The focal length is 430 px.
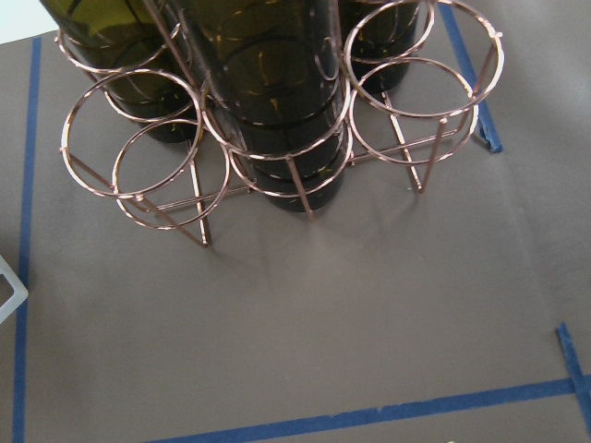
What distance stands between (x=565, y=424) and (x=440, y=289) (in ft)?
0.373

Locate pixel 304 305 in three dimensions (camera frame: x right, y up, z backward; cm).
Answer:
(0.6, -6.1, -32.1)

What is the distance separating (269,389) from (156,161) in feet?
0.694

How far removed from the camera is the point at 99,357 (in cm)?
32.7

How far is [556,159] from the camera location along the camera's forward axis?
333 mm

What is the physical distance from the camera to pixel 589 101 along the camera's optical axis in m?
0.345

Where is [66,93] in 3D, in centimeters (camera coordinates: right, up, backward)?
(-22.0, 12.5, -41.0)

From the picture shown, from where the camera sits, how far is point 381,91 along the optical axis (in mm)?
368

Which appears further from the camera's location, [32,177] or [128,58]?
[32,177]

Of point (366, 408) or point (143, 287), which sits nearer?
point (366, 408)

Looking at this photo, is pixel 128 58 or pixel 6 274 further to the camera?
pixel 6 274

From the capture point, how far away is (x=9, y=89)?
42.0cm

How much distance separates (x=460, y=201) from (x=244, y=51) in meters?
0.215

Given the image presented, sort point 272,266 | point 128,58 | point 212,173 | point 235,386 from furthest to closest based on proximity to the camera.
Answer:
point 212,173
point 272,266
point 235,386
point 128,58

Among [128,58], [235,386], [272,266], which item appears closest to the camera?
[128,58]

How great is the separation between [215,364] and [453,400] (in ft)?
0.552

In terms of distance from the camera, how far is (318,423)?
29.5cm

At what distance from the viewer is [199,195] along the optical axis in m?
0.358

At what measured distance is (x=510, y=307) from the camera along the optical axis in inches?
11.94

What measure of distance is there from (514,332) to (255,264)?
193 millimetres

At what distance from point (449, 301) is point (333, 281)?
0.084 m

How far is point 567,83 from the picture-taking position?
0.352 metres

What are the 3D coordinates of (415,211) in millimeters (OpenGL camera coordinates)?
(92, 10, -333)
